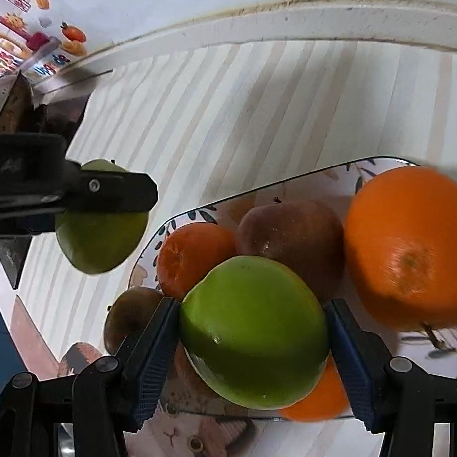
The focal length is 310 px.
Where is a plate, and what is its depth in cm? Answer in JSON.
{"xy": [445, 355], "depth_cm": 14.1}
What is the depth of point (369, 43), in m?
0.245
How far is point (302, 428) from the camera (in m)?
0.181
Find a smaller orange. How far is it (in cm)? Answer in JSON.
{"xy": [195, 248], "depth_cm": 19.7}
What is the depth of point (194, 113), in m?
0.326
